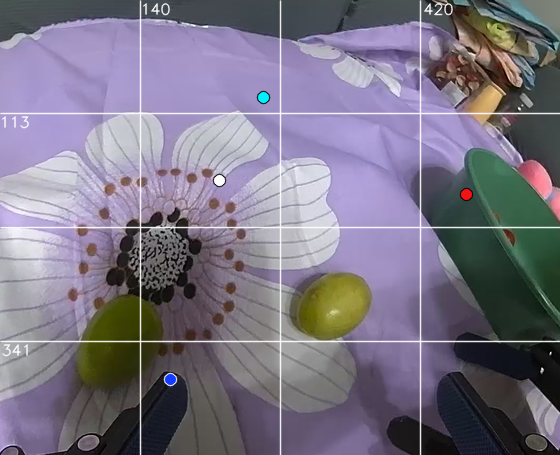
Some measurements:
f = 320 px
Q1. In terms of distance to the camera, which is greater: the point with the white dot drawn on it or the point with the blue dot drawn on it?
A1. The point with the white dot drawn on it.

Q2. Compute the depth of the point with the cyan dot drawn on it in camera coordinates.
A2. Approx. 29.9 cm.

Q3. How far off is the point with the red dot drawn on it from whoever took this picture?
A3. Approx. 21.6 cm.

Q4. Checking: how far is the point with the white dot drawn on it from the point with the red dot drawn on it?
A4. Approx. 17.7 cm.

